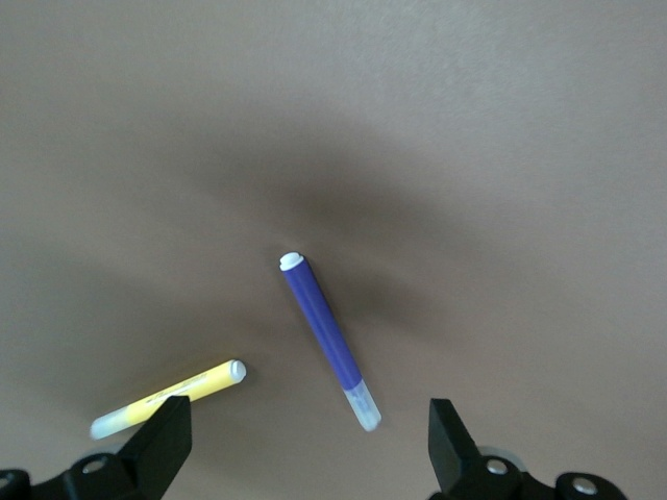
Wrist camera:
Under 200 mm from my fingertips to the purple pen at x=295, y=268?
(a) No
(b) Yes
b
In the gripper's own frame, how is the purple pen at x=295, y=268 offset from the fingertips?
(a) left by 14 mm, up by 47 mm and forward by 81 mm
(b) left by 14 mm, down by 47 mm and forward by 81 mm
a
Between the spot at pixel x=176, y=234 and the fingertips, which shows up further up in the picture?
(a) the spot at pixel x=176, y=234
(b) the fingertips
a
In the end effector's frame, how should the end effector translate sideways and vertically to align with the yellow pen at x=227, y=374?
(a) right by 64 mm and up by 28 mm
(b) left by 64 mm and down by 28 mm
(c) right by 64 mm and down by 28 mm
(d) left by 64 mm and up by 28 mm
b
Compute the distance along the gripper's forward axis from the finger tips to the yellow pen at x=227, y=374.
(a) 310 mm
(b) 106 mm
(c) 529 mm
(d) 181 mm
b
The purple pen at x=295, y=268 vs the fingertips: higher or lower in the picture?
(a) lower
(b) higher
b
